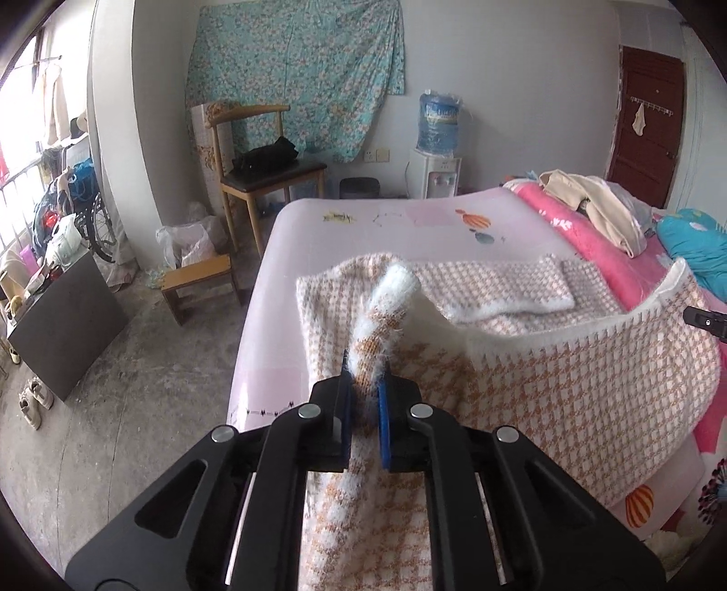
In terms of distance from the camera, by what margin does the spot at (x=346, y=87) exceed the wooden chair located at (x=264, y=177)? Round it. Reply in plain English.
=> It's 0.33 meters farther away.
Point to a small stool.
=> (x=198, y=271)
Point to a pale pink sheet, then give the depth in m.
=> (x=409, y=218), 0.56 meters
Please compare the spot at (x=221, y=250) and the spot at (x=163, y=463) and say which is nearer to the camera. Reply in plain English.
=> The spot at (x=163, y=463) is the nearer one.
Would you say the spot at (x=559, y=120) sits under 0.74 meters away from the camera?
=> no
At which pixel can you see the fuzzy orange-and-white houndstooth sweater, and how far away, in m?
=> (x=568, y=387), 0.13 meters
